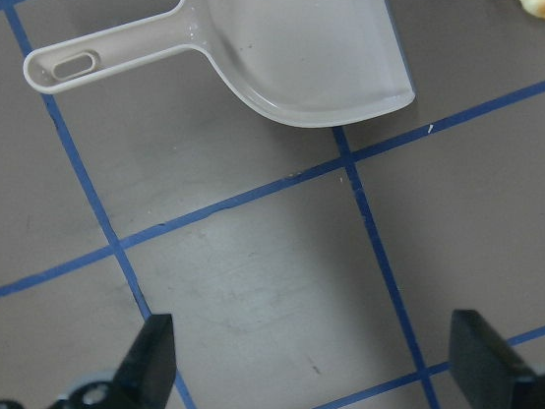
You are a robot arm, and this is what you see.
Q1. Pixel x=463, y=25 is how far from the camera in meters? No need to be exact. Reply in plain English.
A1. Pixel x=463, y=25 sits about 0.41 m away.

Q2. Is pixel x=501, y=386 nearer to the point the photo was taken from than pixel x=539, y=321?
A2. yes

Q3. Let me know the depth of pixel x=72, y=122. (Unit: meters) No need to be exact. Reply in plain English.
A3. It's 0.43 m away.

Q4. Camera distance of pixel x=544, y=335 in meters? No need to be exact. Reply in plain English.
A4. I'd say 0.47 m.

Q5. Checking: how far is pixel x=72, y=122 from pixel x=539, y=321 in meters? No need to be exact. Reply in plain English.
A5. I get 0.50 m.

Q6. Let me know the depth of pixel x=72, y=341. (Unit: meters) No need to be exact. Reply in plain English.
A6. Around 0.47 m.

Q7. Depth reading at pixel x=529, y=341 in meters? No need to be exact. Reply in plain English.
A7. About 0.47 m.

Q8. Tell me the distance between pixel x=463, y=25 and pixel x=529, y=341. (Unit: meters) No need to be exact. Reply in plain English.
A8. About 0.32 m.

